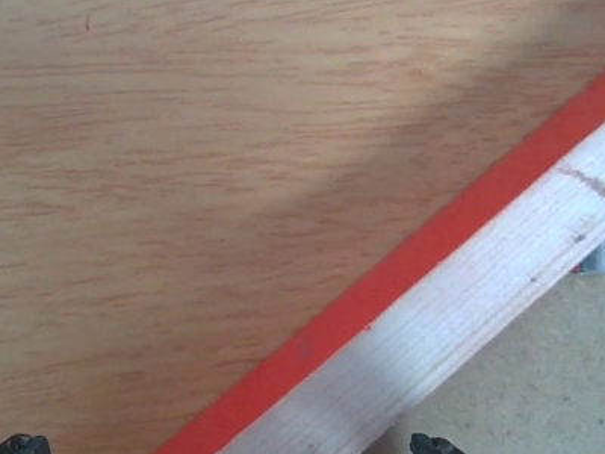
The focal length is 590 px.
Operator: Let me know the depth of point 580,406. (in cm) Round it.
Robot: 12
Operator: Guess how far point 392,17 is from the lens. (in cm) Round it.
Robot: 12
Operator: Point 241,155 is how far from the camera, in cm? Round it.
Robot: 11
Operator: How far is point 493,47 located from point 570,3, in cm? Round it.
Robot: 2
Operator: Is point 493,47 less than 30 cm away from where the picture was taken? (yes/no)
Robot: yes
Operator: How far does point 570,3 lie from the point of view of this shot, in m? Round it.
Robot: 0.13
